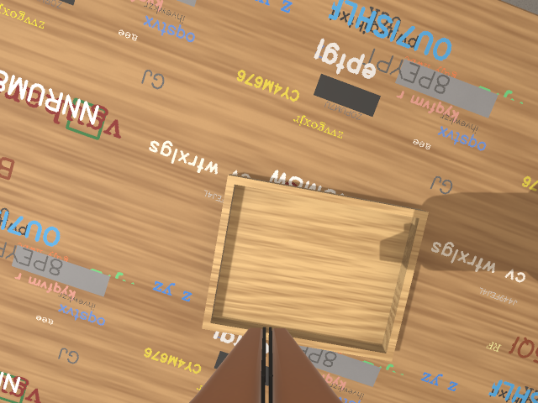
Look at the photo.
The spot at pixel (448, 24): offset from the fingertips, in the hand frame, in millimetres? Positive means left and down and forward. [-108, -147, +99]
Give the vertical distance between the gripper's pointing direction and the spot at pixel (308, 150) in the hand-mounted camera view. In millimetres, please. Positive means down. -72
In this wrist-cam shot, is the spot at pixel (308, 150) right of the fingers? Yep
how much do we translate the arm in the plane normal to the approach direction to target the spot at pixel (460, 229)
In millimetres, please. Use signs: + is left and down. [-124, -22]
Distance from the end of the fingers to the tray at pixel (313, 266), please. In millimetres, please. 104
